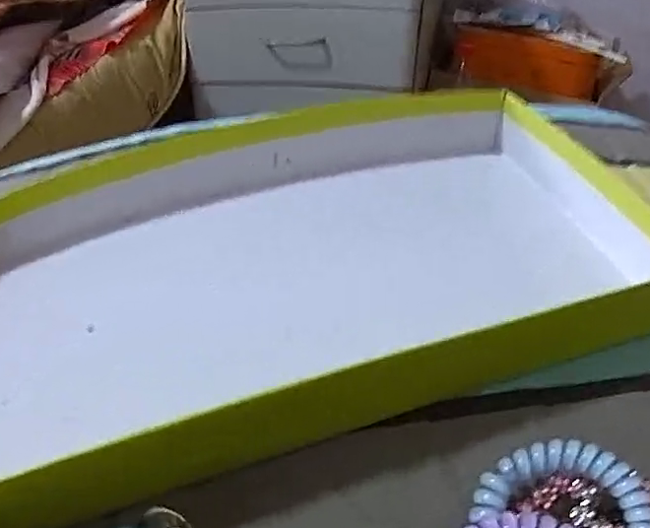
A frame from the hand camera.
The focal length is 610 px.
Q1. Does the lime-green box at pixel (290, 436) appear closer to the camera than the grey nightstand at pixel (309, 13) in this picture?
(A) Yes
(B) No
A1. A

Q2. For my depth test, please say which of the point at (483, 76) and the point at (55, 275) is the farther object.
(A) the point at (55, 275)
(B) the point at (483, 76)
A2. B

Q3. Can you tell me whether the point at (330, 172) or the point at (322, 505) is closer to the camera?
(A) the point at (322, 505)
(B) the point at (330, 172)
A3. A

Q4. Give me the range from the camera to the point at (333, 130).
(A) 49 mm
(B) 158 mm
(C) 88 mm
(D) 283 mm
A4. D

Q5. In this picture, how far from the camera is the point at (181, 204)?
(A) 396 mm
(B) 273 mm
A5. B

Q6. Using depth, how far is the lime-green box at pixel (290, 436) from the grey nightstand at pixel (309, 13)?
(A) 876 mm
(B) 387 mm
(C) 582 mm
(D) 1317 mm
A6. A

